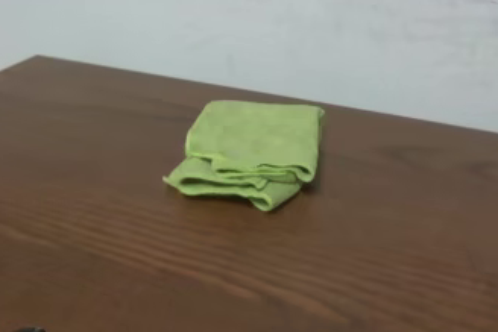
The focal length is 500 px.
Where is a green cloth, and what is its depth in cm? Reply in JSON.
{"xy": [252, 140], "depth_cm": 45.2}
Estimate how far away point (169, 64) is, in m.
0.700
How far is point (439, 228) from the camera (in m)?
0.419
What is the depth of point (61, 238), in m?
0.379
